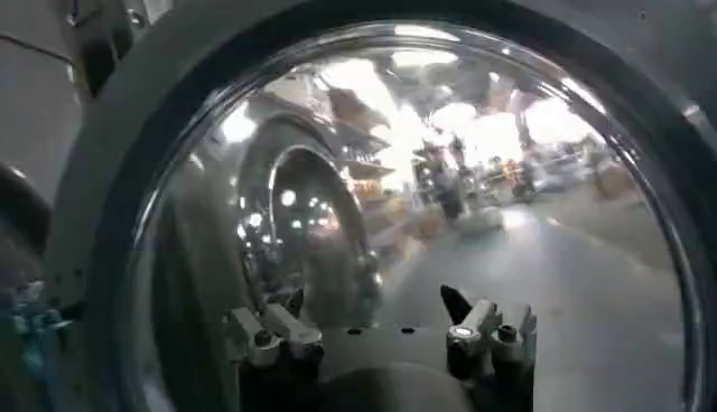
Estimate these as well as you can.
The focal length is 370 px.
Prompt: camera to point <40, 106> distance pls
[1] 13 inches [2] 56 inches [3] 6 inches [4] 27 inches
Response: 1

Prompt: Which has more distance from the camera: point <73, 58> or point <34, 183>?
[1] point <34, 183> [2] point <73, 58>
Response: 2

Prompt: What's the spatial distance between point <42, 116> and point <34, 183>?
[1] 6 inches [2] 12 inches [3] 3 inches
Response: 3

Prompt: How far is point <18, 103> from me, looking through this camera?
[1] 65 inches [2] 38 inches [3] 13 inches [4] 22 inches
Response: 3

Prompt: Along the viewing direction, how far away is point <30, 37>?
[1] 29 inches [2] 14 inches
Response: 2

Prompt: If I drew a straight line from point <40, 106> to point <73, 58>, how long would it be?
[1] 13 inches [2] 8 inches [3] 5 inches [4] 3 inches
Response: 4

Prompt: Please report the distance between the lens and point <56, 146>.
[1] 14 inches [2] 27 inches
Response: 1

